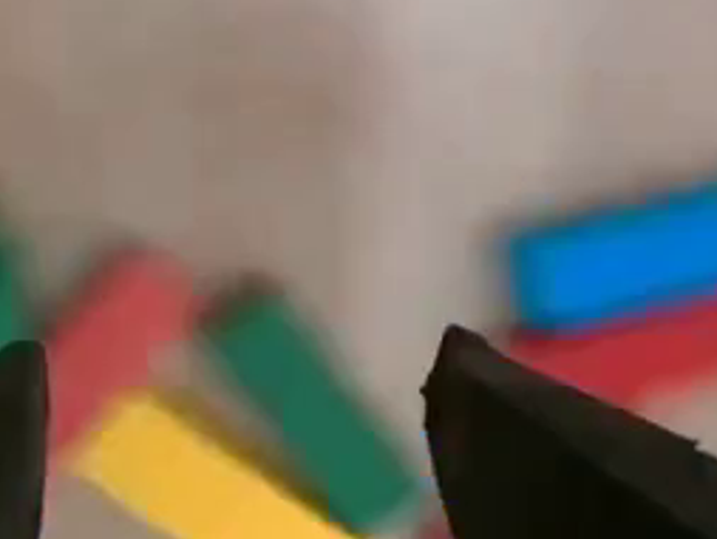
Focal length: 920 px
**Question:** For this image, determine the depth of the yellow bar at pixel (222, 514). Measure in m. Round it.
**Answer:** 0.25m

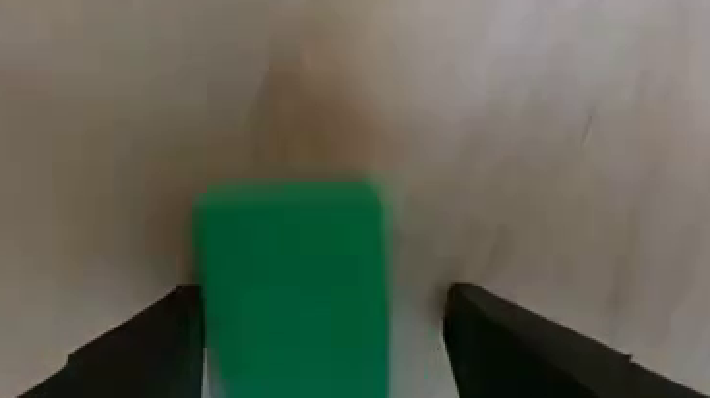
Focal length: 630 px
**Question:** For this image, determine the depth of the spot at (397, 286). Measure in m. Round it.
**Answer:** 0.12m

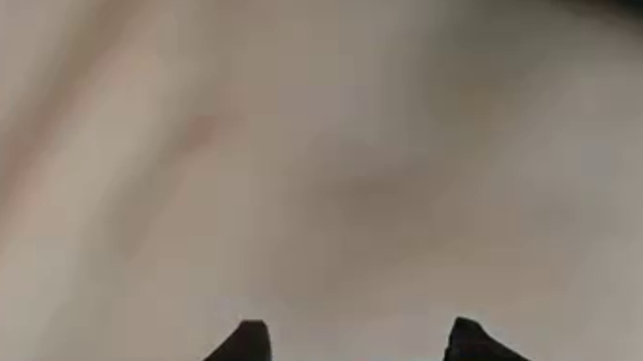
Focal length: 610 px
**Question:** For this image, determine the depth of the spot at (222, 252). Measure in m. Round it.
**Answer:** 0.23m

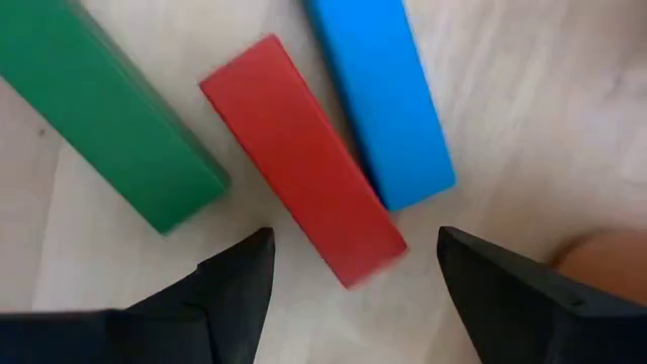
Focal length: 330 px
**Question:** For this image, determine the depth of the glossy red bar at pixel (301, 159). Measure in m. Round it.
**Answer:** 0.09m

